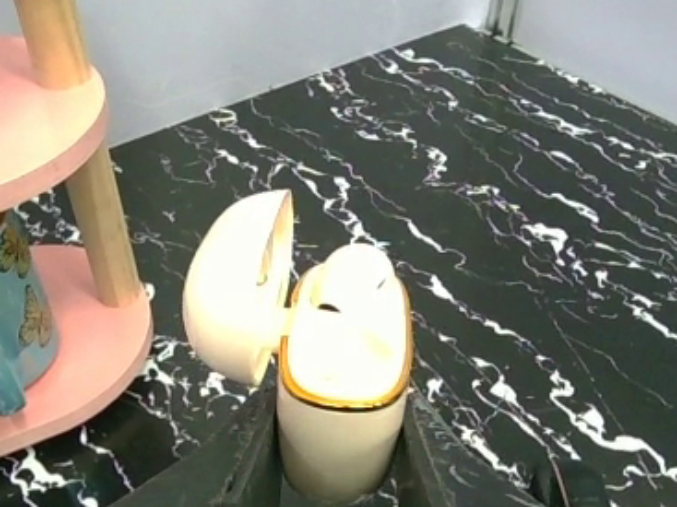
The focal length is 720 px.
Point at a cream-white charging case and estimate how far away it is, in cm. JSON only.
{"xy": [340, 340], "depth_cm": 12.4}
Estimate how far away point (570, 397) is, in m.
0.501
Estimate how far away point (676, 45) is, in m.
0.798
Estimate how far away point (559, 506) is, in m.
0.415
